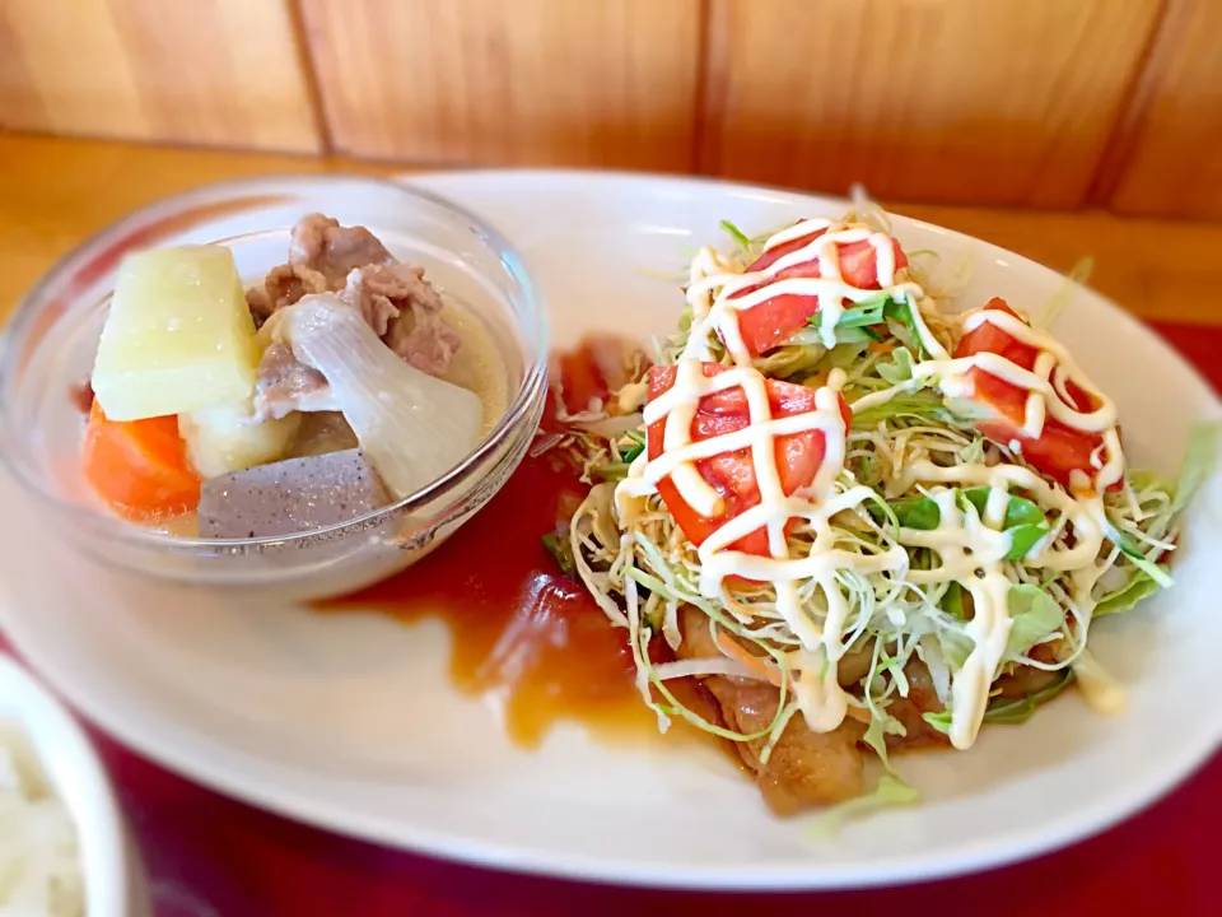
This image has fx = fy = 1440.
What's the actual width across the carrot slice in centimeters?
Answer: 2.8 cm.
What's the actual width across the potato chunk at 176,335 in centimeters?
Answer: 3.2 cm.
What's the actual width across the shredded cabbage in centimeters?
Answer: 12.2 cm.
